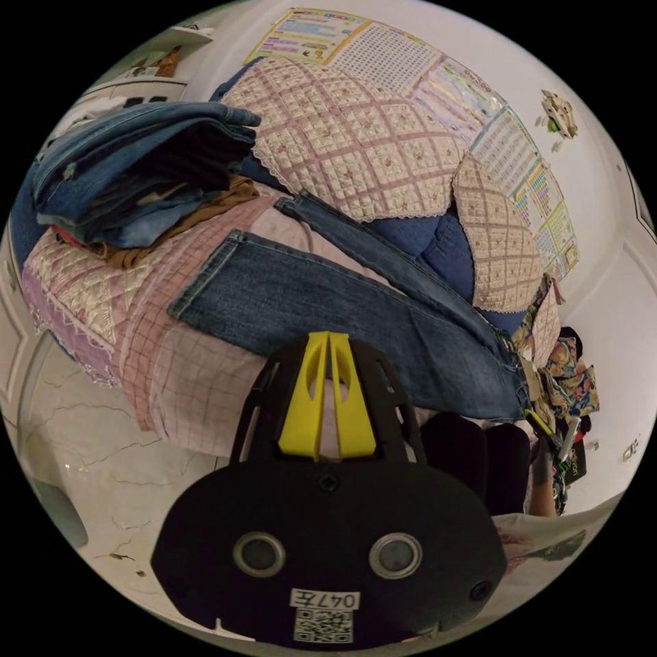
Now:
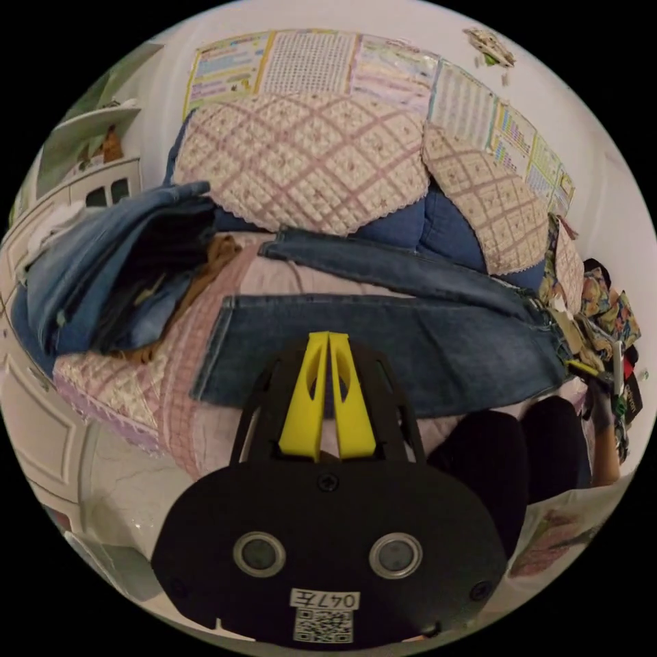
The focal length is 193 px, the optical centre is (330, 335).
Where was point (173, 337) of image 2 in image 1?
[164, 250]
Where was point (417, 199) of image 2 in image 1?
[434, 215]
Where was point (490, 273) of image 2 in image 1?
[474, 305]
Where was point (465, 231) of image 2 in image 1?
[466, 259]
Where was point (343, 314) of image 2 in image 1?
[347, 285]
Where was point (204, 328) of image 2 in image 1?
[203, 250]
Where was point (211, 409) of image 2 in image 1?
[189, 332]
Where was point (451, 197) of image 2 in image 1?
[464, 225]
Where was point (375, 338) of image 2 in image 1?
[372, 316]
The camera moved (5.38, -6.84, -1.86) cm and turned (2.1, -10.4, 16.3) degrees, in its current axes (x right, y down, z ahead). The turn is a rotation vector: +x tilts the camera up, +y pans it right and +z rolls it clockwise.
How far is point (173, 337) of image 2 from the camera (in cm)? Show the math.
In image 1: (164, 250)
Lens distortion: too large to triangulate
Depth ≈ 35.1 cm
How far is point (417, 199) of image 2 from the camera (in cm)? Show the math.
In image 1: (434, 215)
Lens distortion: too large to triangulate
Depth ≈ 70.8 cm
